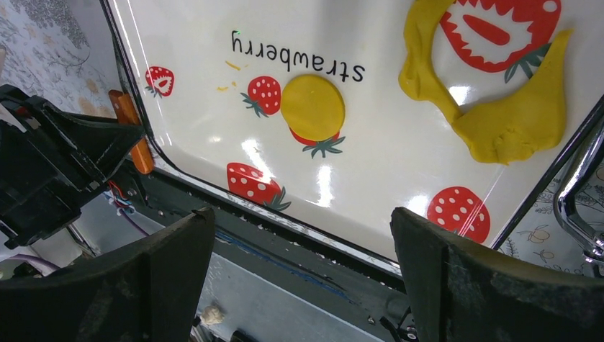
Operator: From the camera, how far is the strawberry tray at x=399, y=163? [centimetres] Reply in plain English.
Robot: From the viewpoint of this photo, the strawberry tray at x=399, y=163 is 23.3 centimetres away.
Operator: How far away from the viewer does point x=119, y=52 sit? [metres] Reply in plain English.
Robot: From where the picture was taken, point x=119, y=52 is about 0.317 metres away.
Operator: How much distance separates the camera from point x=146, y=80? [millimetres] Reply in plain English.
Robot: From the lens, point x=146, y=80 is about 318 millimetres away.
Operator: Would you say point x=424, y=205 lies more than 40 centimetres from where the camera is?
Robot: No
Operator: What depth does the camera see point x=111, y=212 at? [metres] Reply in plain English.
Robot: In camera coordinates, point x=111, y=212 has a depth of 0.641 metres.
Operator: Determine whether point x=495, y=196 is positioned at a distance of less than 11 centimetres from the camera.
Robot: No
